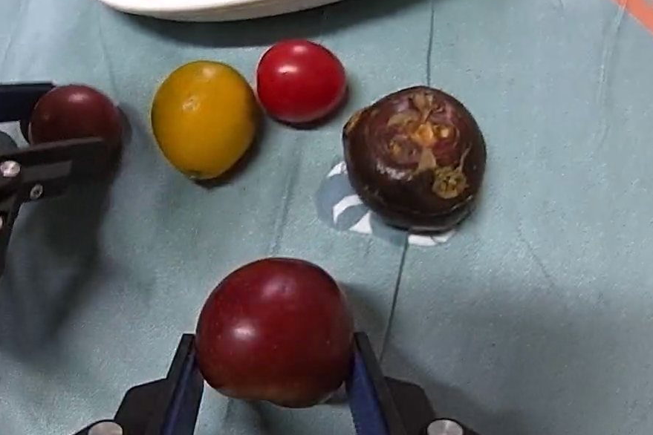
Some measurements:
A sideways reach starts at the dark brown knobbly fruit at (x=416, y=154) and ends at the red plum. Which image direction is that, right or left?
left
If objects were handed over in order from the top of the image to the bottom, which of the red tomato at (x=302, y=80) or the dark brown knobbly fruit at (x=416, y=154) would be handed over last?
the dark brown knobbly fruit
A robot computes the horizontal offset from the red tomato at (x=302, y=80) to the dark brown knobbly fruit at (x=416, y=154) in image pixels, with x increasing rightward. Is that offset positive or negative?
positive
